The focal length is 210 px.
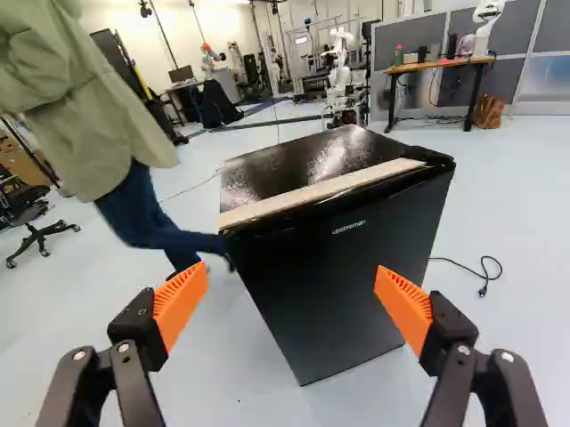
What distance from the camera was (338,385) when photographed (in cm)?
80.4

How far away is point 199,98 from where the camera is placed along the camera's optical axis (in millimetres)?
5237

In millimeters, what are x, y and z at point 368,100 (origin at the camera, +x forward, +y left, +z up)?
(2914, -1027, 1675)

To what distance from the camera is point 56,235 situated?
2.266 metres

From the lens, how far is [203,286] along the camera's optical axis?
0.566 feet

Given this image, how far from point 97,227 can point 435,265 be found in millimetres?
3043

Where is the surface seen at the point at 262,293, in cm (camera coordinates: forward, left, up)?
(46.0, 6.8, -15.4)

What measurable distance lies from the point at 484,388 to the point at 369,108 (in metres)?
3.686

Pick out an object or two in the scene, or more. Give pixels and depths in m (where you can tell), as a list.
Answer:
- floor [258,360]: 0.923 m
- fridge [343,258]: 0.463 m
- pale strip [320,192]: 0.416 m
- black cord [485,271]
- person [98,115]

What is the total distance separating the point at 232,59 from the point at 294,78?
2219 mm

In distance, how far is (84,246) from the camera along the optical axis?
6.405ft

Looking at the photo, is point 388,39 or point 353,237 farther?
point 388,39

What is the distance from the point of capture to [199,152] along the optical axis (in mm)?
3665

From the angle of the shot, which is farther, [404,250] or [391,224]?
[404,250]

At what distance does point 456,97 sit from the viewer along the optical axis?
2.598m

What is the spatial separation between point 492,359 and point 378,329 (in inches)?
27.91

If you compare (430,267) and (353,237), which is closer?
(353,237)

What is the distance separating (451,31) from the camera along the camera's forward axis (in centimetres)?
227.9
